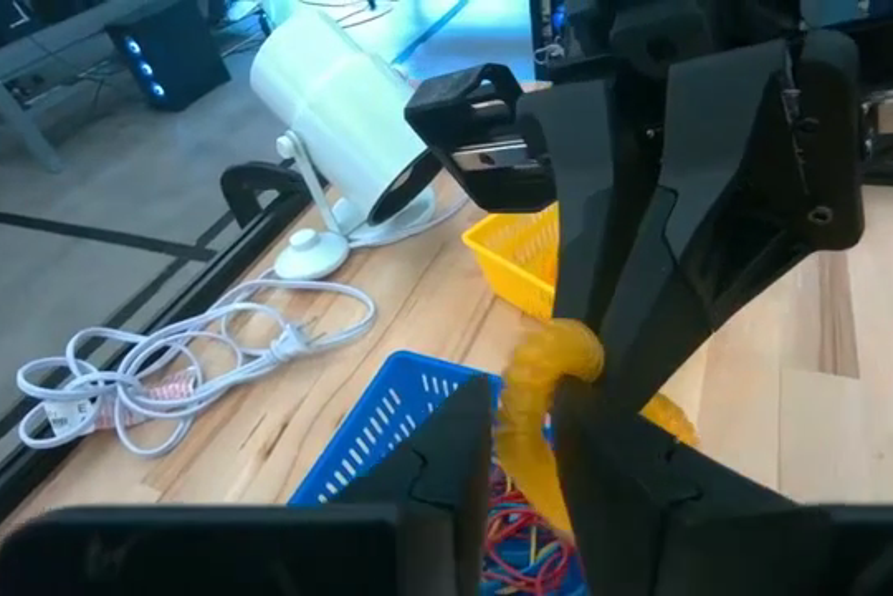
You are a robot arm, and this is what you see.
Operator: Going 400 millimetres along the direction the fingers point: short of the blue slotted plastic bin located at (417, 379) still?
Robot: No
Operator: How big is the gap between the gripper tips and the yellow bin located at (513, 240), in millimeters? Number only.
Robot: 319
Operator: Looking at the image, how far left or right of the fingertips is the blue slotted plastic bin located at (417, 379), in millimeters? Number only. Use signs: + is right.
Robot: -47
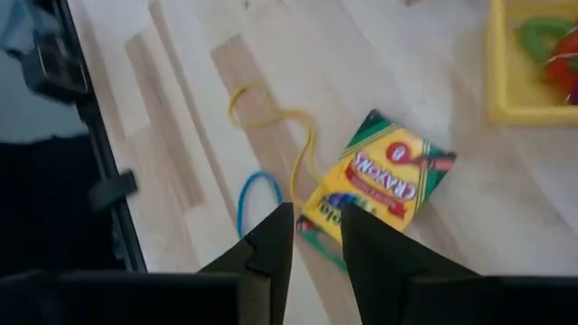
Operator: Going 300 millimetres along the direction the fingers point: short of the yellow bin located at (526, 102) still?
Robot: No
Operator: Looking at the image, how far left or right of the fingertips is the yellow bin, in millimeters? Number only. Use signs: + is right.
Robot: 161
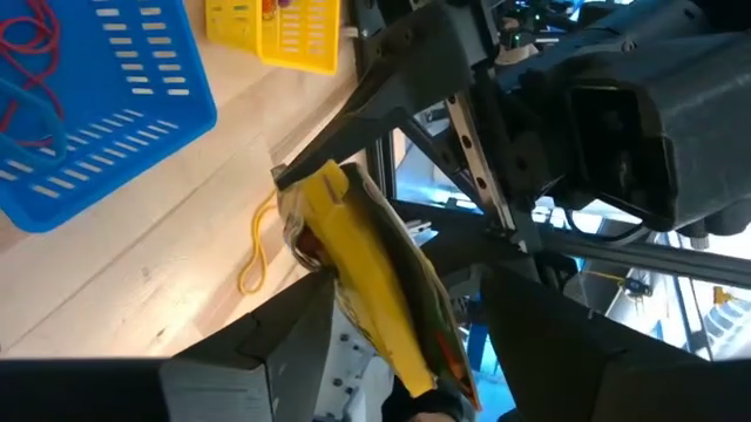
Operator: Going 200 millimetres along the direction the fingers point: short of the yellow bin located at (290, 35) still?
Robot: Yes
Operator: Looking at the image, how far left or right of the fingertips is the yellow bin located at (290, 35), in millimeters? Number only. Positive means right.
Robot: -92
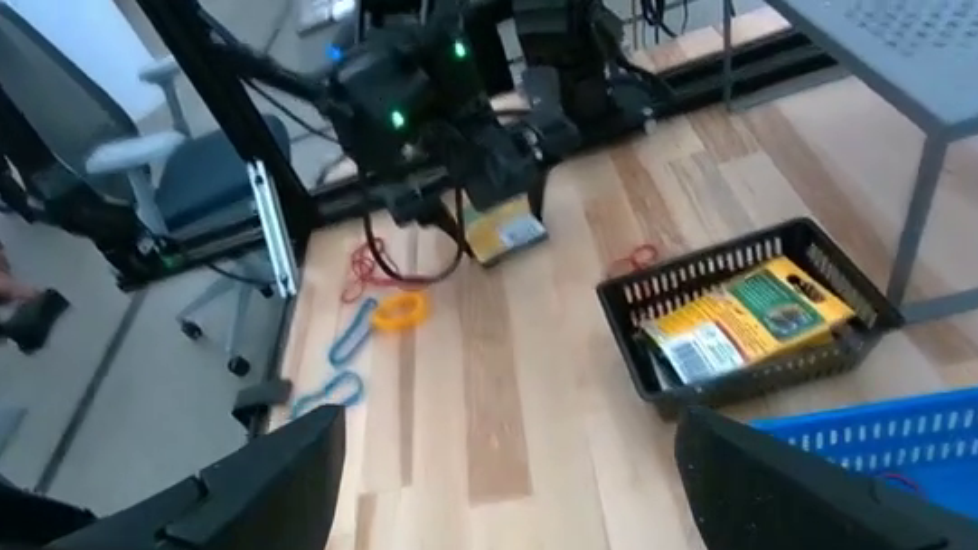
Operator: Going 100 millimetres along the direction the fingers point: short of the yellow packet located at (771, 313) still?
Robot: Yes
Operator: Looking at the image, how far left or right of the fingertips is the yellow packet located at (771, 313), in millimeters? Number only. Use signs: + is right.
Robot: 200
